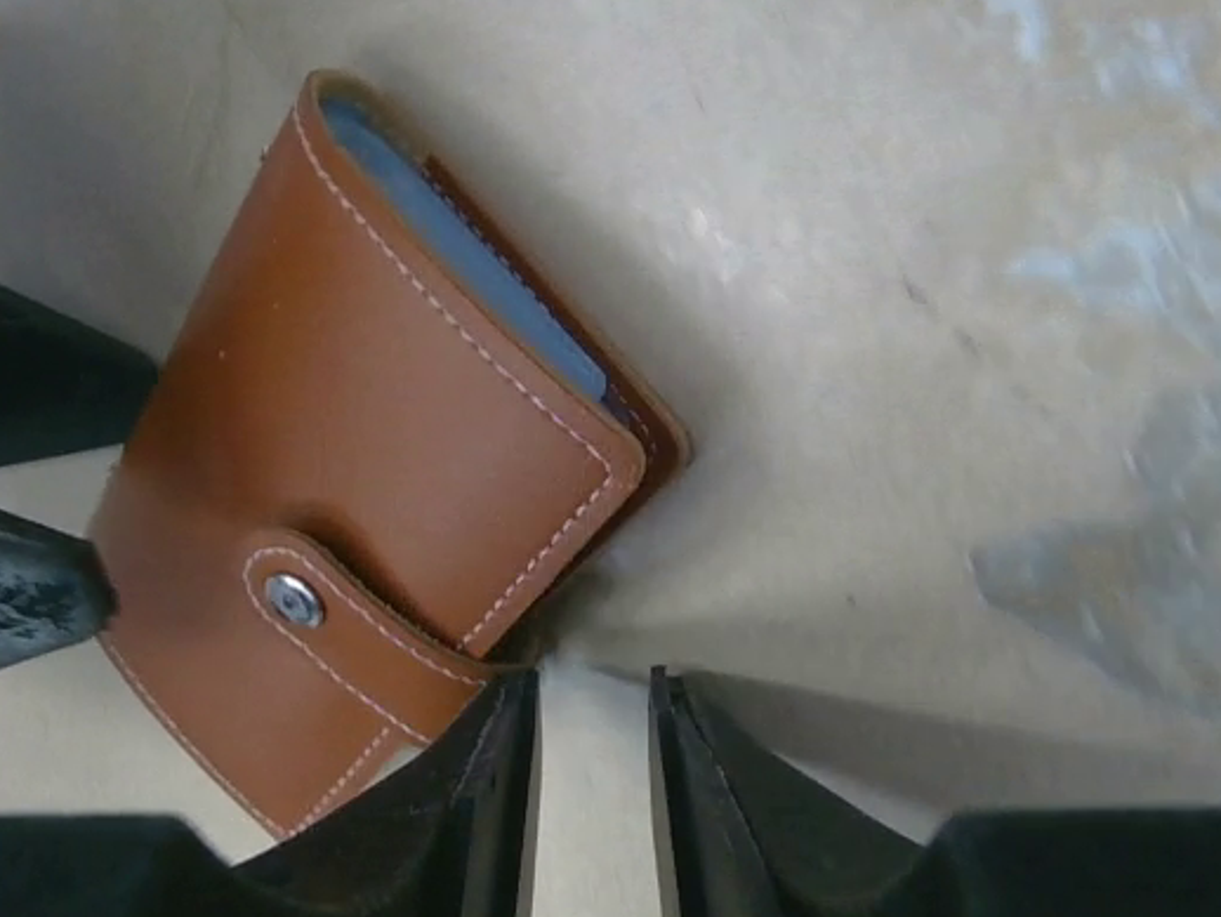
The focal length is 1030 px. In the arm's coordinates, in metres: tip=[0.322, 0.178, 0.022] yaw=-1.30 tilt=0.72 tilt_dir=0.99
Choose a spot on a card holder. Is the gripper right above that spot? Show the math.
Card holder: at (401, 446)
Where the gripper would land: (626, 632)
Gap right in the image: about -0.020 m
Gap up in the image: about 0.032 m
Image right, in the arm's axes = (cos(yaw), sin(yaw)) = (cos(-1.30), sin(-1.30)) = (0.267, -0.964)
Image up, in the arm's axes = (-sin(yaw), cos(yaw)) = (0.964, 0.267)
Move = gap right * image right + gap up * image up = -0.020 * (0.267, -0.964) + 0.032 * (0.964, 0.267) = (0.026, 0.028) m
New position = tip + move = (0.322, 0.178) + (0.026, 0.028) = (0.348, 0.206) m
Length of the move = sqrt(0.026^2 + 0.028^2) = 0.038 m
Lined up (within 0.02 m)? 0.038 >= 0.02, so no
